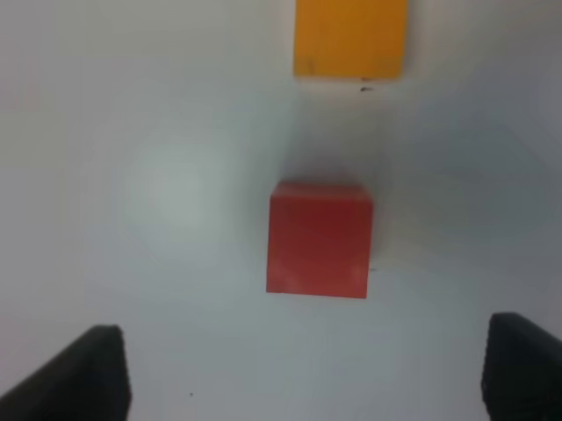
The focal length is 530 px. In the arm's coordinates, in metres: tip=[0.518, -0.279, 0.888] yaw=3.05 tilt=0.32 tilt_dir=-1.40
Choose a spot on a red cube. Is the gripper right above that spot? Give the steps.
Red cube: at (319, 252)
Going straight down, the gripper lands at: (300, 273)
Error right in the picture ≈ 0.007 m
Error up in the picture ≈ 0.009 m
Picture right, in the arm's axes = (cos(yaw), sin(yaw)) = (cos(3.05), sin(3.05)) = (-0.996, 0.091)
Picture up, in the arm's axes = (-sin(yaw), cos(yaw)) = (-0.091, -0.996)
Move = error right × picture right + error up × picture up = 0.007 × (-0.996, 0.091) + 0.009 × (-0.091, -0.996) = (-0.008, -0.008) m
Goal = tip + move = (0.518, -0.279) + (-0.008, -0.008) = (0.510, -0.287) m
Distance to move = √((-0.008)² + (-0.008)²) = 0.011 m
Lined up (within 0.02 m)? 0.011 < 0.02, so yes
